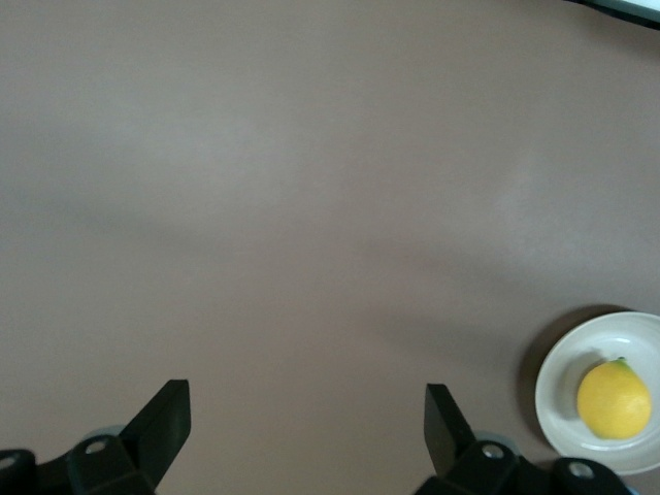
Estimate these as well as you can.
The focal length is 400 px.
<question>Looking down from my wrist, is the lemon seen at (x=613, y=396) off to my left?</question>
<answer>No.</answer>
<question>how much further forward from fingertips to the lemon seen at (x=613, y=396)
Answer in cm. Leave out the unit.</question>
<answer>24.6</answer>
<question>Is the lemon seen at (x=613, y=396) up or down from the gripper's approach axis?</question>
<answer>down</answer>
